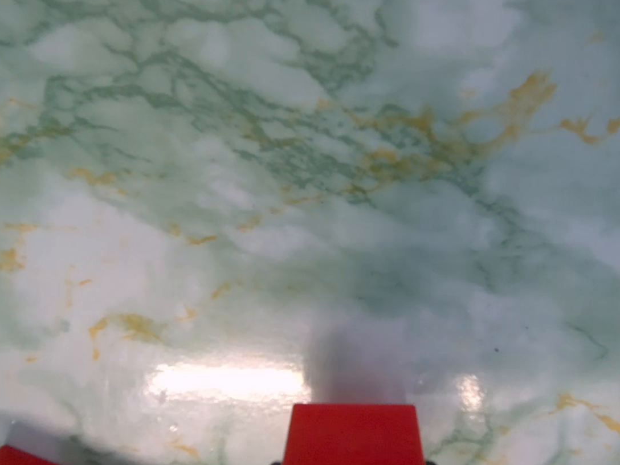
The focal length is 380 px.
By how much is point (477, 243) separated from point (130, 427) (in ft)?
0.39

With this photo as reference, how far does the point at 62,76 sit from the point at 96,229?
35 millimetres

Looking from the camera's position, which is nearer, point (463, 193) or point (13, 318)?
point (463, 193)

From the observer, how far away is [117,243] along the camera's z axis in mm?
109

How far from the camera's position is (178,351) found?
0.11 metres

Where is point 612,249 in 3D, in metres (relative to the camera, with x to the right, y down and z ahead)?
(0.077, 0.004, 0.091)

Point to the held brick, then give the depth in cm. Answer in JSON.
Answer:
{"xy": [353, 447], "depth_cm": 8.2}

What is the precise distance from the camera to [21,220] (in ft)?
0.36

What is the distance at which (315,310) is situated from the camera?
10.5 centimetres

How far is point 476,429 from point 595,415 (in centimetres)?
3.4

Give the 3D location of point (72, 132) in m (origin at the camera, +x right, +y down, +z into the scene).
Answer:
(-0.059, -0.023, 0.104)

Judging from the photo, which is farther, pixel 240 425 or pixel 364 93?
pixel 240 425

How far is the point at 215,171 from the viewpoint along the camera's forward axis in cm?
10.1

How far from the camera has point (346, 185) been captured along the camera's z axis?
0.318 ft

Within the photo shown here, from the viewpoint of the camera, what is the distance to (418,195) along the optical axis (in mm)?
95

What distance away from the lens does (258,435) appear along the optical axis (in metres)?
0.12

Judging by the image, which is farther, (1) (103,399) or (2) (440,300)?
(1) (103,399)

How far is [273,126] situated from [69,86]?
5.1 centimetres
